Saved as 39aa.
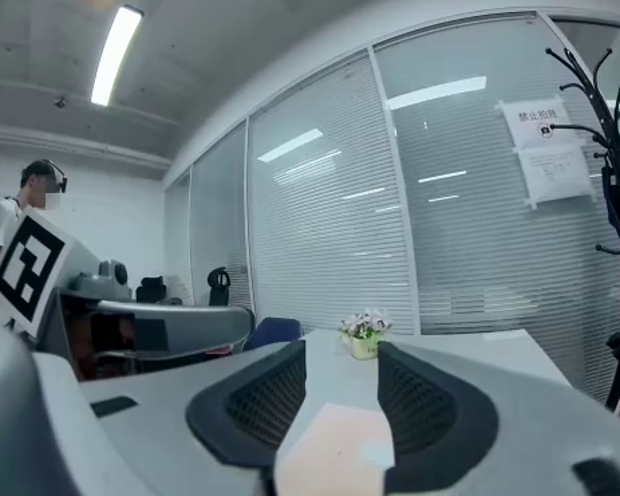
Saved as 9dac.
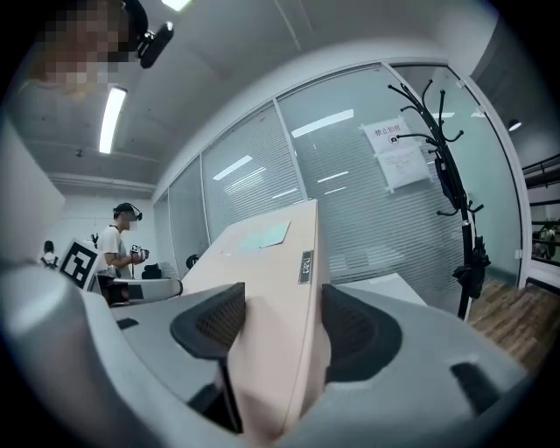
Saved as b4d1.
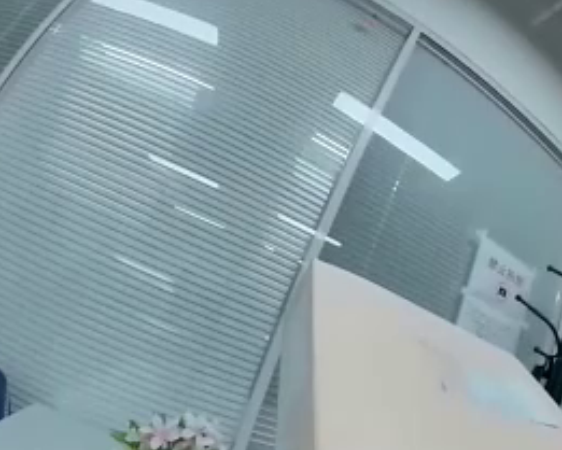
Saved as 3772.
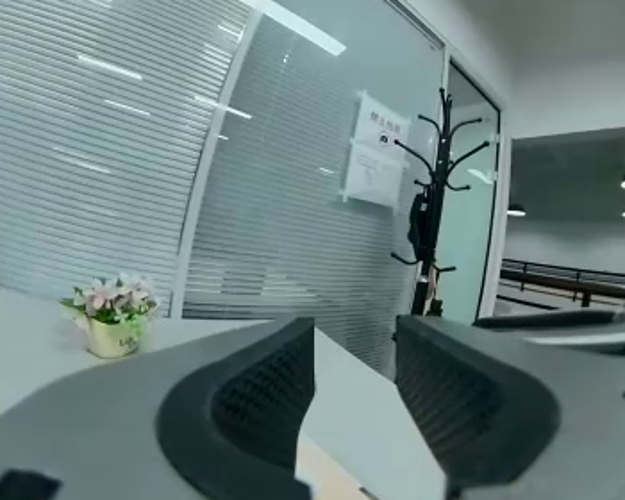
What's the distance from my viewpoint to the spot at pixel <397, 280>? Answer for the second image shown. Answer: Around 531 millimetres.
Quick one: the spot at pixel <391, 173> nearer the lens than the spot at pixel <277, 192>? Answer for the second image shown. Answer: Yes.
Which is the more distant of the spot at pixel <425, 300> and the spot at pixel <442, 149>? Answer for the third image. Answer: The spot at pixel <442, 149> is more distant.
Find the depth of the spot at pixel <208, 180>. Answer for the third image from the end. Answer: Its depth is about 1345 millimetres.
